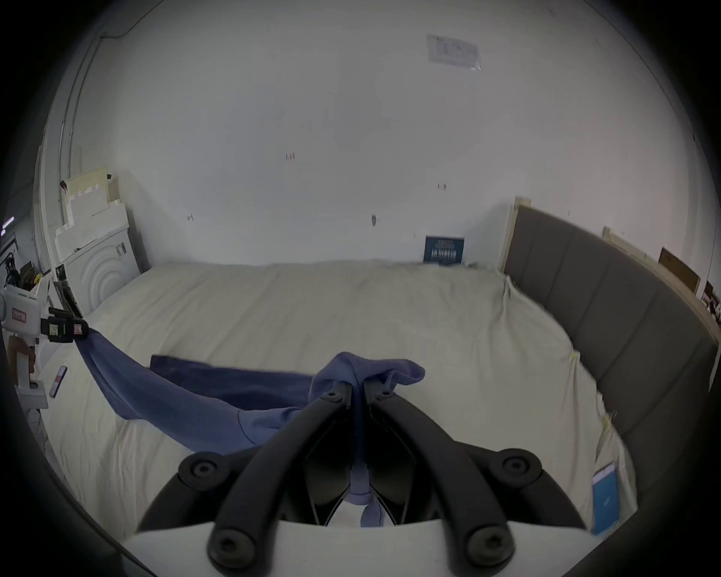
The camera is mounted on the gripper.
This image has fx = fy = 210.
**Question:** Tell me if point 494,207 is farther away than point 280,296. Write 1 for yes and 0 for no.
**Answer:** 1

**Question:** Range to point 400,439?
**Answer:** 62 mm

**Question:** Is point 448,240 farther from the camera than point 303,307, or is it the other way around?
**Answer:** Point 448,240

